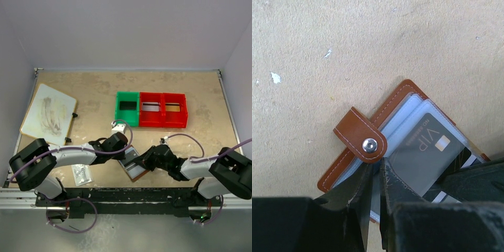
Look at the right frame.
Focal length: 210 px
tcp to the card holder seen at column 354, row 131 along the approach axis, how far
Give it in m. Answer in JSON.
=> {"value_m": 0.010}
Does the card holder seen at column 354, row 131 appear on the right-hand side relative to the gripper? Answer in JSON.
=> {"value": false}
